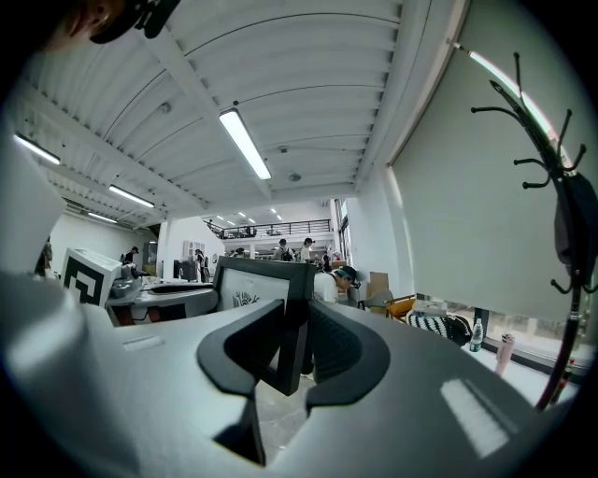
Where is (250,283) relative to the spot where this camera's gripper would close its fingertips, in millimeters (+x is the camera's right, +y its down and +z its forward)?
(-41, -1, 30)

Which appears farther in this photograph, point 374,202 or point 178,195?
point 178,195

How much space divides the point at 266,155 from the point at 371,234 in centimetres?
228.4

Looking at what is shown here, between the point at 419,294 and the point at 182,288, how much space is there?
2133 millimetres

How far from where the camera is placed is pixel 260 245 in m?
4.69

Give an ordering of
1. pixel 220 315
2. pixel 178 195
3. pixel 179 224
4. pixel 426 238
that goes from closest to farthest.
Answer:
pixel 220 315 → pixel 426 238 → pixel 178 195 → pixel 179 224

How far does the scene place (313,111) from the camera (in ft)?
4.44

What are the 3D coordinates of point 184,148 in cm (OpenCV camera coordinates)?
(-172.7, -128.3, 161.6)

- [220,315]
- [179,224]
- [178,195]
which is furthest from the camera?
[179,224]

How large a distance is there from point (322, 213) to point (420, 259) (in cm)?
374.6

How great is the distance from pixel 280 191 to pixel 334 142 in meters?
1.68

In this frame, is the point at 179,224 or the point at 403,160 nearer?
the point at 403,160

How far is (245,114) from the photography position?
1.31m

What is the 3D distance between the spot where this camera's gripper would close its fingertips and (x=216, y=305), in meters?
0.12

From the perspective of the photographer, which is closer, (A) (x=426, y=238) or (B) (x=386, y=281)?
(A) (x=426, y=238)

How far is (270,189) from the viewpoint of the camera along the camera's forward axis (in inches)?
120.52

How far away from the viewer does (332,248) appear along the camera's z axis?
4853 millimetres

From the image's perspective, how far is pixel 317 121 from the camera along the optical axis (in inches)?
58.86

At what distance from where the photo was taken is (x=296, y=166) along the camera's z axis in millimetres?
2392

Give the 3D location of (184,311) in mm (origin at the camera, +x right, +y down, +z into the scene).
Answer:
(-128, 89, 122)

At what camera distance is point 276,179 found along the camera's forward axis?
275.7 cm

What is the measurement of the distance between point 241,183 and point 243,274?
3.07m

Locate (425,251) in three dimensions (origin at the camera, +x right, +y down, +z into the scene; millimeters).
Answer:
(1435, 210, 1265)

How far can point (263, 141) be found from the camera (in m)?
1.76

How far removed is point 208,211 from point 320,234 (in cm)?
348.8

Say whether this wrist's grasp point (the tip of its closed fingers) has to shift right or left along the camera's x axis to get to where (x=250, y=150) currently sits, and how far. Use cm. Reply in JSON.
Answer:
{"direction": "left", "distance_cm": 56.1}

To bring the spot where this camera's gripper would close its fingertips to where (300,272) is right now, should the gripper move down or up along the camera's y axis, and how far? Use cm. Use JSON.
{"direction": "up", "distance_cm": 2.3}
